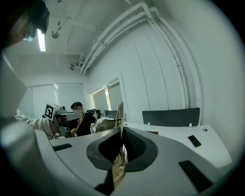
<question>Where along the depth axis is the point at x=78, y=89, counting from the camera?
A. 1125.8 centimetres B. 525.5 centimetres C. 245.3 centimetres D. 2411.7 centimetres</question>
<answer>C. 245.3 centimetres</answer>
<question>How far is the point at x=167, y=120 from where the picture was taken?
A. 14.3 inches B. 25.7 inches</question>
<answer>B. 25.7 inches</answer>
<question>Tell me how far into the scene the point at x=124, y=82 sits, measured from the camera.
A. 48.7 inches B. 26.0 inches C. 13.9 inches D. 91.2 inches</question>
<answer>A. 48.7 inches</answer>
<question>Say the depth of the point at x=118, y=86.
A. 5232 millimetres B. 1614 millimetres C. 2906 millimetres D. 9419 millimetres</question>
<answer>B. 1614 millimetres</answer>
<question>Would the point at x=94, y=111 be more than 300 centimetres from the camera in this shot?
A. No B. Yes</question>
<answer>A. No</answer>
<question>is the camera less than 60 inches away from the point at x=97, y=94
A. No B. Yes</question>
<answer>A. No</answer>
